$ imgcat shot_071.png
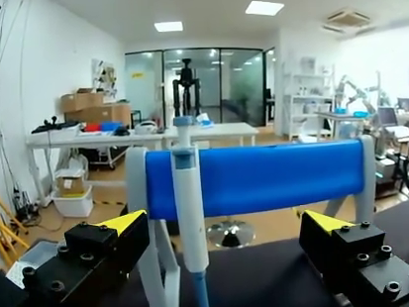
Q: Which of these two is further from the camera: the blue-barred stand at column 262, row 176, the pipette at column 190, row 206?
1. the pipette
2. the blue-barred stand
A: 2.
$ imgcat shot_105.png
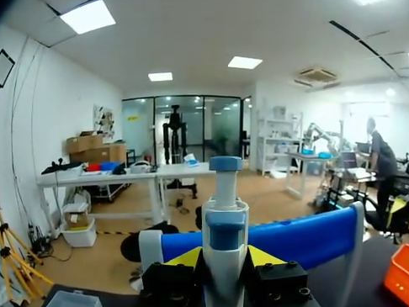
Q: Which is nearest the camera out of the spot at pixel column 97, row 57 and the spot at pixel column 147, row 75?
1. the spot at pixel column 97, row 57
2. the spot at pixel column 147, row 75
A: 1.
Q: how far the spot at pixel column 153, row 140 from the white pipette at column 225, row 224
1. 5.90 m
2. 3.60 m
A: 1.
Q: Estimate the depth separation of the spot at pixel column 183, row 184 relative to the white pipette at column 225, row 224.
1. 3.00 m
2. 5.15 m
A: 1.
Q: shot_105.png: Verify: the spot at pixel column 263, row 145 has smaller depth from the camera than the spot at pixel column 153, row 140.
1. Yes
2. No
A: 1.
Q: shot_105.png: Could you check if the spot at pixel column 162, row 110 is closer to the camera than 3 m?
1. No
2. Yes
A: 1.
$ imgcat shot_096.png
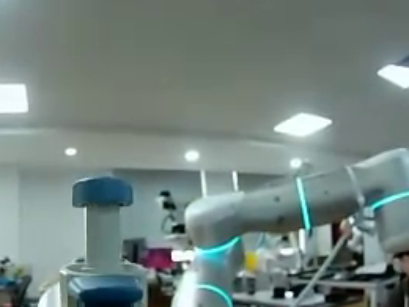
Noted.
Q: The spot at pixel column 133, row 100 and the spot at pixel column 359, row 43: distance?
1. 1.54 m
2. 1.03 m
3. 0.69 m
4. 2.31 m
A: 4.
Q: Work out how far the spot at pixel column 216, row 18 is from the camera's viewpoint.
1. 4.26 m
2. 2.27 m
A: 2.
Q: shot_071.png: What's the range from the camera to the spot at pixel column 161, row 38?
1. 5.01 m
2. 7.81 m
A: 1.
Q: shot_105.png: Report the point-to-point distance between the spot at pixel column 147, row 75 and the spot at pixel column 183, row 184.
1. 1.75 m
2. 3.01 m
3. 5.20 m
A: 2.
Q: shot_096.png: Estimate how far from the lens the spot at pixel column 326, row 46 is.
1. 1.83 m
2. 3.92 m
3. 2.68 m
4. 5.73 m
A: 3.
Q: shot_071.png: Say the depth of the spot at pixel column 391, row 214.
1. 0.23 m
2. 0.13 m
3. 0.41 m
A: 3.
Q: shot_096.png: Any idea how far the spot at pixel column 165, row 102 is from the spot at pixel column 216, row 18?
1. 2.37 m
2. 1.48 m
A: 2.
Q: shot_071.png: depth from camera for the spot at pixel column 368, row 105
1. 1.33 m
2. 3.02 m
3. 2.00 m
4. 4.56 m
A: 3.
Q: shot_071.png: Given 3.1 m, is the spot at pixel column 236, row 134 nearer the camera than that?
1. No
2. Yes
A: 2.
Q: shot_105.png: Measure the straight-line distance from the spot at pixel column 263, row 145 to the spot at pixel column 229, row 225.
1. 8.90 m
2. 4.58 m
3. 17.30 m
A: 2.
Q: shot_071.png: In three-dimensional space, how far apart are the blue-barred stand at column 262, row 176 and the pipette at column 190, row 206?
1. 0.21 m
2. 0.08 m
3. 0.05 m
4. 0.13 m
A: 2.
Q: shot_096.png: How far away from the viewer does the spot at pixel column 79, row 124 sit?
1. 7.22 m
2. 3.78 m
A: 2.
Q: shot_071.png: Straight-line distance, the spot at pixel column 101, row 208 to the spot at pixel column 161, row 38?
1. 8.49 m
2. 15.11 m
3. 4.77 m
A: 3.
